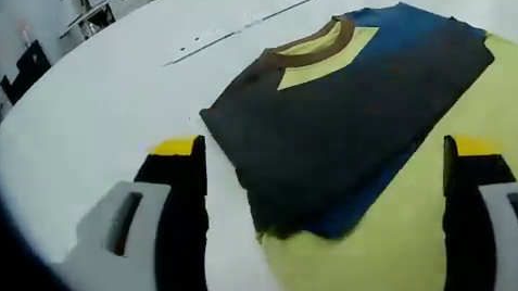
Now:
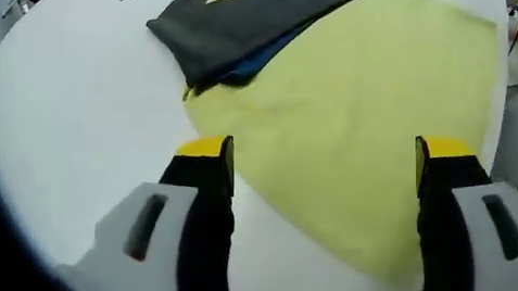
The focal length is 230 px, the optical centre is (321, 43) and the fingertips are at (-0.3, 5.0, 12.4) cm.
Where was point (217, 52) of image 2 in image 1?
[299, 178]
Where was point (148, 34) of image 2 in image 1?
[201, 128]
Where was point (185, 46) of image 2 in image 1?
[251, 162]
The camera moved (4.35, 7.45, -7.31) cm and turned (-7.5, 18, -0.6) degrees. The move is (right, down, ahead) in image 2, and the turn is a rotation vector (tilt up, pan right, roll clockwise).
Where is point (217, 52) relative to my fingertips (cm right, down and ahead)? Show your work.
Match in image 1: (299, 178)
Lens distortion: too large to triangulate
Depth by eye ≈ 21.4 cm
Right of the camera ≈ -10.5 cm
Down from the camera ≈ 0.9 cm
From the fingertips = (right, down, depth) - fingertips = (-10.5, 0.9, 21.4) - (-0.3, 5.0, 12.4) = (-10.2, -4.1, 9.0) cm
Between the fingers? no
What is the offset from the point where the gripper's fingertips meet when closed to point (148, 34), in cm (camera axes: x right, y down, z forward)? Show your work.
Match in image 1: (201, 128)
Lens distortion: too large to triangulate
Depth by eye ≈ 24.1 cm
Right of the camera ≈ -23.1 cm
Down from the camera ≈ -1.3 cm
From the fingertips = (right, down, depth) - fingertips = (-23.1, -1.3, 24.1) - (-0.3, 5.0, 12.4) = (-22.8, -6.3, 11.7) cm
Between the fingers? no
